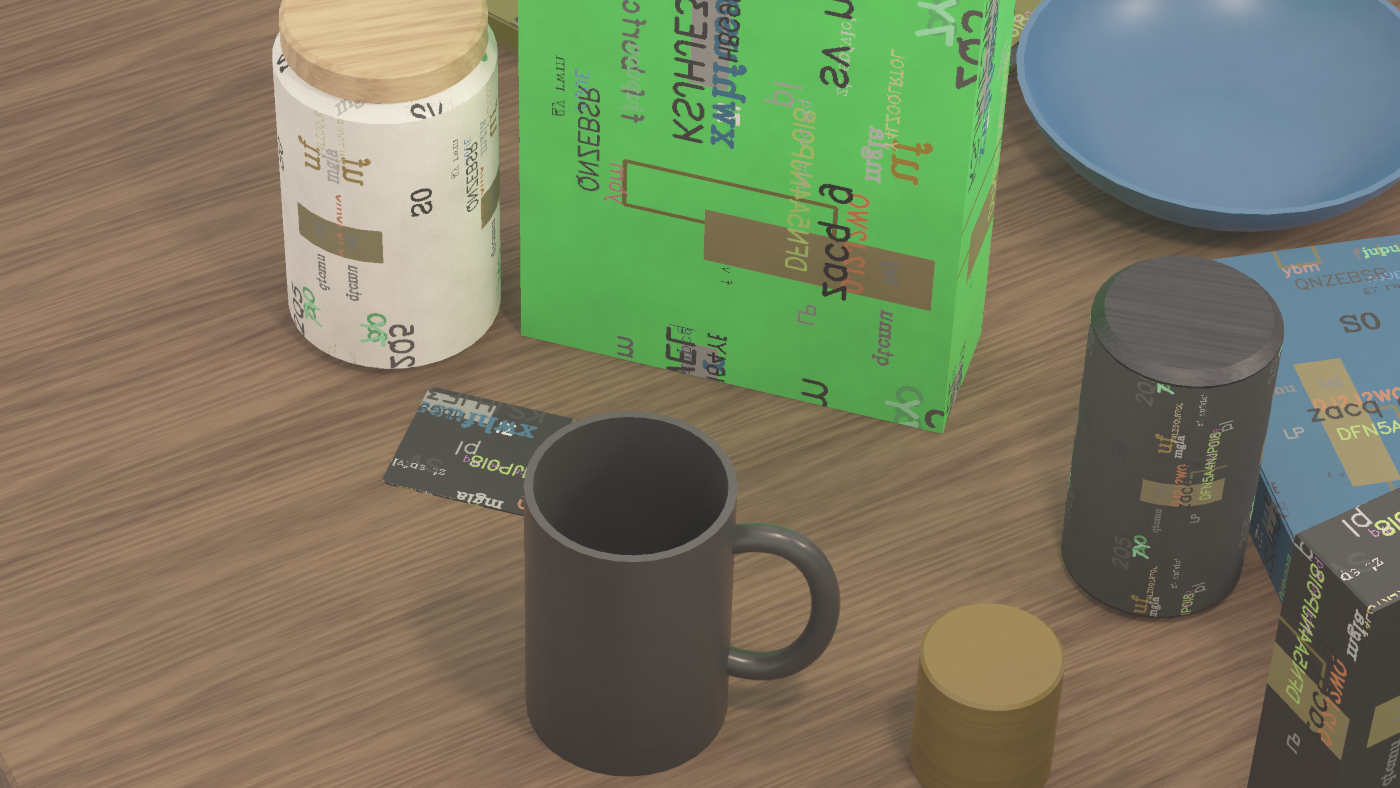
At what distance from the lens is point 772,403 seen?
4.709 feet

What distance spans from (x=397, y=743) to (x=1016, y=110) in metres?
0.422

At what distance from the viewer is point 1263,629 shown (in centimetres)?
135.7

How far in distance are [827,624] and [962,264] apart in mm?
166

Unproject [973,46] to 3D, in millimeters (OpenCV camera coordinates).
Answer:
(94, -119, 1298)

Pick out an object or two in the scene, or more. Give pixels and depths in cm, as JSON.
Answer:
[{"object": "cylinder", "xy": [986, 699], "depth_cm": 125.7}, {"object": "jar", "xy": [389, 176], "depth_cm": 137.0}]

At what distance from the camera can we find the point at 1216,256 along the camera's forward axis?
150.3 cm

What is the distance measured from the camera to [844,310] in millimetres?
1398

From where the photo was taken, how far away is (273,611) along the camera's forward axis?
53.19 inches

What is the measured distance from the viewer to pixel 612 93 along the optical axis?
1.362m

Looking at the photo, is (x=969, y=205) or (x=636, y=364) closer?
(x=969, y=205)

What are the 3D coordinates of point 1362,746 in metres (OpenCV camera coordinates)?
(0.205, 0.109, 1.177)

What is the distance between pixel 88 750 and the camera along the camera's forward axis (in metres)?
1.302

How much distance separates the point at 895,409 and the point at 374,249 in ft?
0.669

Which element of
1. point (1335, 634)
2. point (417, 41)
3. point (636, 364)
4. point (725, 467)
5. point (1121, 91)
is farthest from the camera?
point (1121, 91)

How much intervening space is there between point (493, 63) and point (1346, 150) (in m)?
0.376

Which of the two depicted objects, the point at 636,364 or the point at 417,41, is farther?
the point at 636,364

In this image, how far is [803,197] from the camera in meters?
1.367
